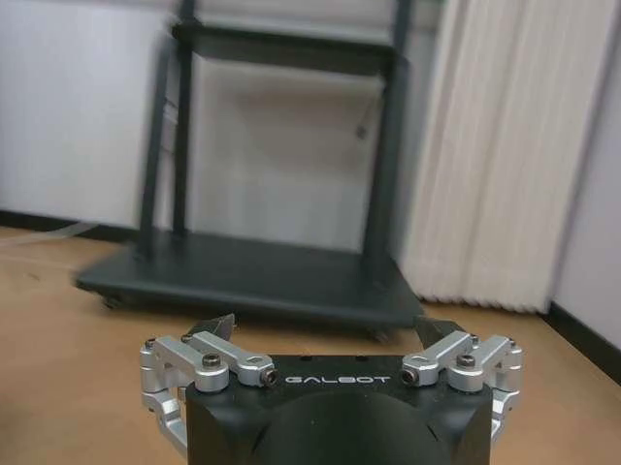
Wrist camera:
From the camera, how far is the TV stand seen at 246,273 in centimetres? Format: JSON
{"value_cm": 85.4}
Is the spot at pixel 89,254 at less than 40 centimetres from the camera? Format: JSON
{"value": false}
